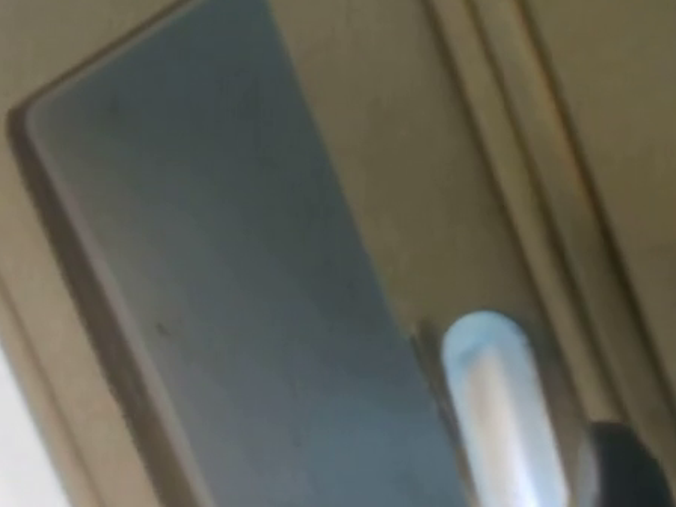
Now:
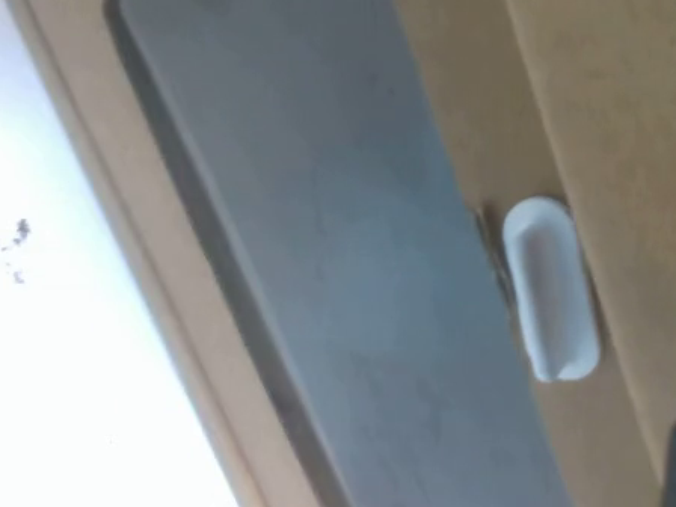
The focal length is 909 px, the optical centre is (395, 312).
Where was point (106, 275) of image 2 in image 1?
out of view
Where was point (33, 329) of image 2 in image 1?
out of view
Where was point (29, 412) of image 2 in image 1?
out of view
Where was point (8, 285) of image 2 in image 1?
out of view
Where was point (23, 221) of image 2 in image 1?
out of view
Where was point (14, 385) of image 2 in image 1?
out of view
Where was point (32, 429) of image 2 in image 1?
out of view
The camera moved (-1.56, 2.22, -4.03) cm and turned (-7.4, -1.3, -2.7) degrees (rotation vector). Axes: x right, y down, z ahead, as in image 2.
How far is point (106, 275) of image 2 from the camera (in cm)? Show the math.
Match in image 1: out of view, so can't triangulate
Estimated depth ≈ 24.9 cm
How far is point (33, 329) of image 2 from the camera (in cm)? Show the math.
Match in image 1: out of view, so can't triangulate
Estimated depth ≈ 23.0 cm
